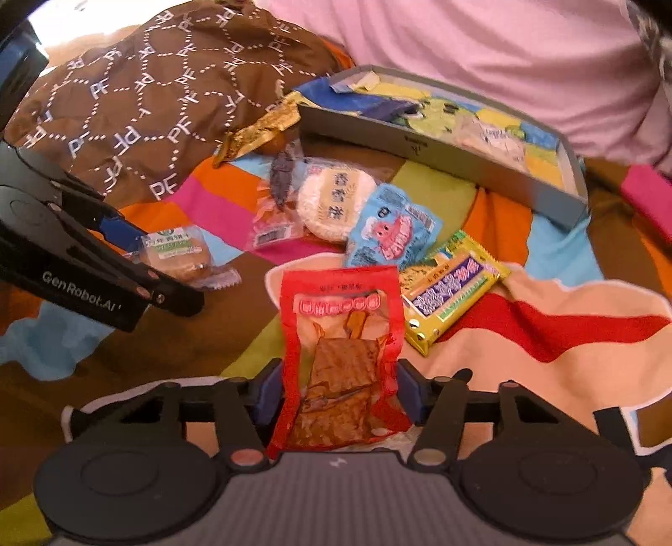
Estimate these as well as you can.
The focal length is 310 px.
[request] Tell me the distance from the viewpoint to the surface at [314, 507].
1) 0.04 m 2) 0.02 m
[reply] 1)
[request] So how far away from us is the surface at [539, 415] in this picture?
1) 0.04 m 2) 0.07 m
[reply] 2)
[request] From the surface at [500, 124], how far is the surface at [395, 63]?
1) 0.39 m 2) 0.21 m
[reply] 2)
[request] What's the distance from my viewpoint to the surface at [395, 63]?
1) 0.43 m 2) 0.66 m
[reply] 1)
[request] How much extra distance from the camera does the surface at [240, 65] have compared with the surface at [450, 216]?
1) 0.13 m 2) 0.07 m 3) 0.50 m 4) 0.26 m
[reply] 2)
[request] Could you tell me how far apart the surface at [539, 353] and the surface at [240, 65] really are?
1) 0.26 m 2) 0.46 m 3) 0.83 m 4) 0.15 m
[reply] 2)
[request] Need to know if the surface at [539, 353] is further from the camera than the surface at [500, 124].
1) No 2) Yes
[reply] 1)
